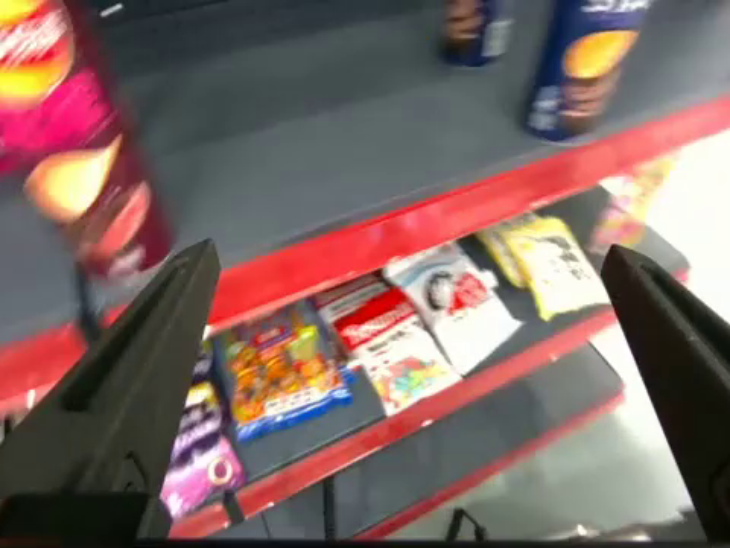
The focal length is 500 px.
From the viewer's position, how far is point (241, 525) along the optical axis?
954 millimetres

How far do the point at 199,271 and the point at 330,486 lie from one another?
0.989 metres

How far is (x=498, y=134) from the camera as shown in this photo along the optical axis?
1.395 feet

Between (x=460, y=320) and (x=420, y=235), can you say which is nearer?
(x=420, y=235)

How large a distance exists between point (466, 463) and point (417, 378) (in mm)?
445

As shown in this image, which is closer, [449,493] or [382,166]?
[382,166]

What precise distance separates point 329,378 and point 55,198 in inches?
18.72

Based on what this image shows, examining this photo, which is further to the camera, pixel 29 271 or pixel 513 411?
pixel 513 411

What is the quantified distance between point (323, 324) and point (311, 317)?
22mm

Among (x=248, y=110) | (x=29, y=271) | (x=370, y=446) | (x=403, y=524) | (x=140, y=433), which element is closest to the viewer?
(x=140, y=433)

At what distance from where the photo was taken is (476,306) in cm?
77.5

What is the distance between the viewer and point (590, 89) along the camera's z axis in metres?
0.390

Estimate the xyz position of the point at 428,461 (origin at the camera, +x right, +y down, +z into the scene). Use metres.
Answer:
(0.140, 0.406, 1.048)

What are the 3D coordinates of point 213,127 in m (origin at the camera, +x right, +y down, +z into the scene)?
(-0.132, -0.129, 0.443)

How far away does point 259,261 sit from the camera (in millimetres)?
337

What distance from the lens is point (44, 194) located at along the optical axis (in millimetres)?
275

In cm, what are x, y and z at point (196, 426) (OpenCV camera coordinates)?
(-22.4, 20.8, 66.9)

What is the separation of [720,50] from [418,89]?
33.6 centimetres

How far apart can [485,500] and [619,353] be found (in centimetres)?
57.5

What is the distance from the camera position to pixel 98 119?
25.5 cm

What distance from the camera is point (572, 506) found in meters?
1.130

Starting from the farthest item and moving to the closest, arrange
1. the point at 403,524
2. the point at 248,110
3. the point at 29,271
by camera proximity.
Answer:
the point at 403,524 → the point at 248,110 → the point at 29,271

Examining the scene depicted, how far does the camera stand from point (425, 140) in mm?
424
